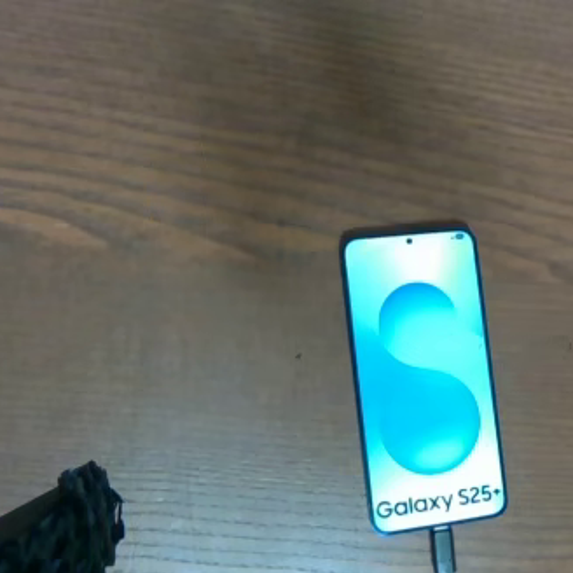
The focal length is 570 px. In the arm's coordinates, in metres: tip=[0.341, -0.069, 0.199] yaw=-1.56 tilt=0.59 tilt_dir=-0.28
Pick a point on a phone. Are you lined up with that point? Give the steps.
Phone: at (407, 262)
Spot straight below the gripper: (294, 422)
Offset right in the image ≈ 0.058 m
Offset up in the image ≈ 0.084 m
Image right, in the arm's axes = (cos(yaw), sin(yaw)) = (cos(-1.56), sin(-1.56)) = (0.011, -1.000)
Image up, in the arm's axes = (-sin(yaw), cos(yaw)) = (1.000, 0.011)
Move = offset right × image right + offset up × image up = 0.058 × (0.011, -1.000) + 0.084 × (1.000, 0.011) = (0.085, -0.057) m
New position = tip + move = (0.341, -0.069) + (0.085, -0.057) = (0.426, -0.126) m
Distance to move = √(0.085² + (-0.057)²) = 0.102 m
Lined up (within 0.02 m)? 0.102 ≥ 0.02, so no
